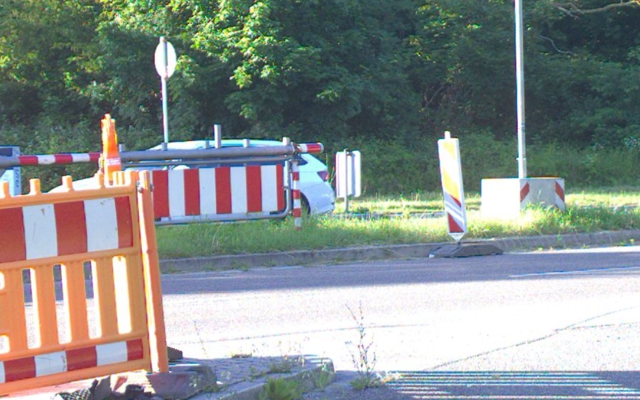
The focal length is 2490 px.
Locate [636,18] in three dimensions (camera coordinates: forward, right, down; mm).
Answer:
(64027, 8145, -4655)

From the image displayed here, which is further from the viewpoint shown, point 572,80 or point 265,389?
point 572,80

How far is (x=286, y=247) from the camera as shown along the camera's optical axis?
2627cm

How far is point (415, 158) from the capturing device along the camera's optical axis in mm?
56268

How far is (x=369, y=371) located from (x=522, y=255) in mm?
12411

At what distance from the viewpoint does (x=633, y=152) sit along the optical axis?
5809 centimetres

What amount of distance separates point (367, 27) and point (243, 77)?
4.50 m

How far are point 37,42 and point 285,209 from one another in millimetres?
33423

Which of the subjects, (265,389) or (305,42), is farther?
(305,42)

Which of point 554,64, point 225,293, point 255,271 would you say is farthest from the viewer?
point 554,64

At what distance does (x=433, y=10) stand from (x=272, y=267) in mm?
43942

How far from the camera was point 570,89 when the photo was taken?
6144 cm

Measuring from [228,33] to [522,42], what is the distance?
8.94 meters

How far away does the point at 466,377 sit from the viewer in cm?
1420

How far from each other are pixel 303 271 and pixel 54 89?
36002 millimetres

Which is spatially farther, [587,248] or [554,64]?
[554,64]

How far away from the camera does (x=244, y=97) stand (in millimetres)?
56376

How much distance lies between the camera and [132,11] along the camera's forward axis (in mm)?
60022

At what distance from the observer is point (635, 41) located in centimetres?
6555

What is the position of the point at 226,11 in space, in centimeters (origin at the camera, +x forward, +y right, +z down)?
(5576, -209, -420)

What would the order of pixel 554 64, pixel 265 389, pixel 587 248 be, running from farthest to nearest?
pixel 554 64, pixel 587 248, pixel 265 389

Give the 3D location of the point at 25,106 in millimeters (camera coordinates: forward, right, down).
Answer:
(61960, -7298, -2298)

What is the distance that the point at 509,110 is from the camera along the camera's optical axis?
6074cm
